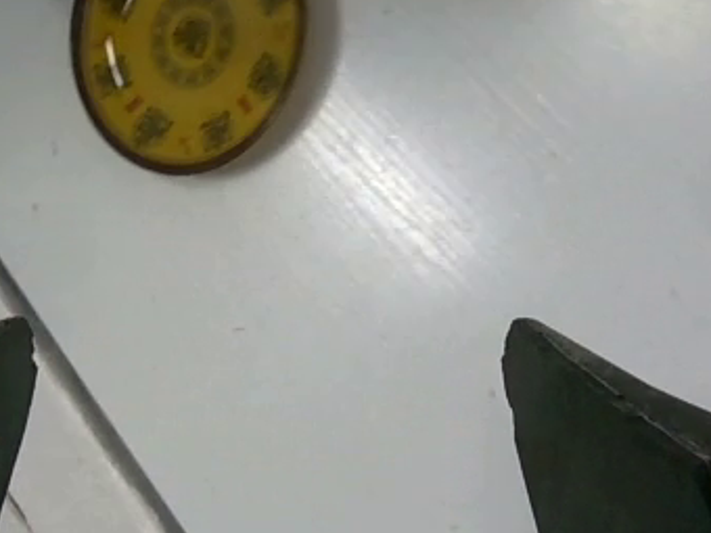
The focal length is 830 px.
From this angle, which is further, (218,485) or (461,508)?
(218,485)

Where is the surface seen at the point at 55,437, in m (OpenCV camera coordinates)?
(-0.184, 0.105, 0.494)

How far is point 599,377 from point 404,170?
11.09 inches

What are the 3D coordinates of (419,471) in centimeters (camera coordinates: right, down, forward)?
(3.0, 9.7, 39.9)

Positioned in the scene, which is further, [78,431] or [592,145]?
[78,431]

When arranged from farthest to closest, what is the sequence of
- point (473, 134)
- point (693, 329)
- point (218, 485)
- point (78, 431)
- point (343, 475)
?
point (78, 431) → point (218, 485) → point (343, 475) → point (473, 134) → point (693, 329)

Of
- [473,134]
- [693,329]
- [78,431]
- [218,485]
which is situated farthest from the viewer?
[78,431]

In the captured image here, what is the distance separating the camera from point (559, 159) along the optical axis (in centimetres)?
35.8

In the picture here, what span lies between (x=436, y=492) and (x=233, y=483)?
0.379 ft

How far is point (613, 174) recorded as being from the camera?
13.75 inches

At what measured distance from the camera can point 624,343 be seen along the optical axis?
35.4 cm

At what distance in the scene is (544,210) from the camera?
1.191 ft

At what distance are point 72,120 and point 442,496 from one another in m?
0.295

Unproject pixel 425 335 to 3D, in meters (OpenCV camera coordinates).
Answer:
(0.032, 0.032, 0.391)

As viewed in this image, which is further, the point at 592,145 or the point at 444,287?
the point at 444,287

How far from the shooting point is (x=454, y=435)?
390 millimetres

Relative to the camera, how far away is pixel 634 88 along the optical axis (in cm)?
34.3

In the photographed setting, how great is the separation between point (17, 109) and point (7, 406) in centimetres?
40.7

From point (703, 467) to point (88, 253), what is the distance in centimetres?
43.7

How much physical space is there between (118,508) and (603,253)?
0.310 meters

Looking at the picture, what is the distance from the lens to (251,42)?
412 mm

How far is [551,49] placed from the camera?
13.98 inches

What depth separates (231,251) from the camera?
0.433 metres
